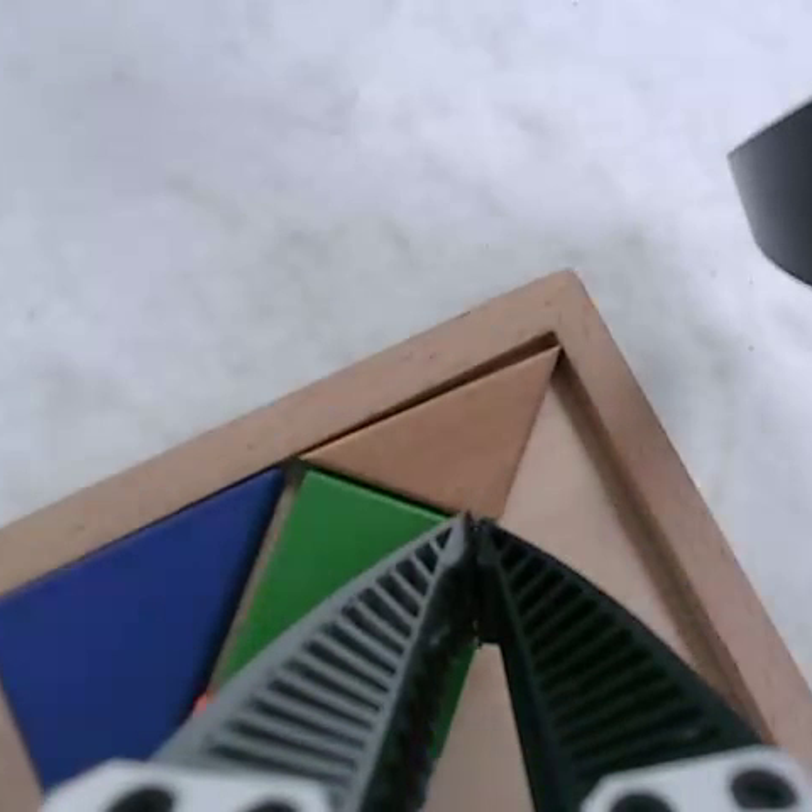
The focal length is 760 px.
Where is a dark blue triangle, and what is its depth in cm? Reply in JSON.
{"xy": [102, 647], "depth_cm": 11.9}
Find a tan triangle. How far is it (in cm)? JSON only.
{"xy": [447, 452], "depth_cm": 13.2}
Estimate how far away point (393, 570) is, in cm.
10.7
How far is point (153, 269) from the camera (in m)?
0.14
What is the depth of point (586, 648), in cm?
9.5
